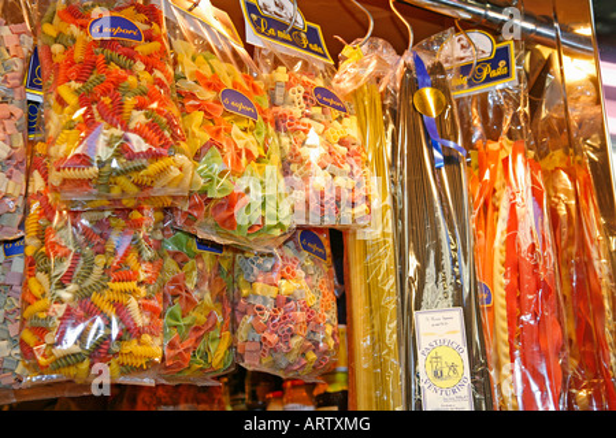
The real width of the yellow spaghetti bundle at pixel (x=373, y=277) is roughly 0.06 m.
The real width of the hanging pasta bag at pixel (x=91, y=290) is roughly 0.15 m.
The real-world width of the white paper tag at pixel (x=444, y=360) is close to 0.06 m.
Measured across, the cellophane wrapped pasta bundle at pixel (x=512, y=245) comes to 0.10 m.
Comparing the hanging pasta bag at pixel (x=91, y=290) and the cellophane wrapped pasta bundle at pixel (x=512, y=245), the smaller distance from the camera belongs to the hanging pasta bag.
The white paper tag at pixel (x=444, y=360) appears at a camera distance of 1.21 m.
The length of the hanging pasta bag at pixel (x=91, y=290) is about 0.26 m.
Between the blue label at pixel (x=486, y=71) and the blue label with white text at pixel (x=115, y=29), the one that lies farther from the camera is the blue label.
